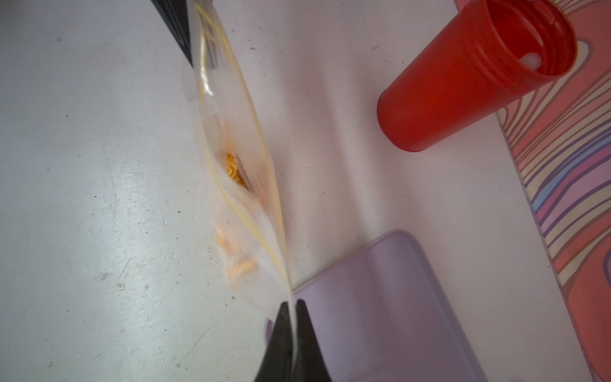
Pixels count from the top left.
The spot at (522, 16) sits 22 centimetres from the camera.
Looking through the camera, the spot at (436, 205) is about 32 centimetres away.
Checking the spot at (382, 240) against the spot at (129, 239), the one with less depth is the spot at (129, 239).
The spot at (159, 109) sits 26 centimetres from the camera.
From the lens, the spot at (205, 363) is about 22 centimetres away.
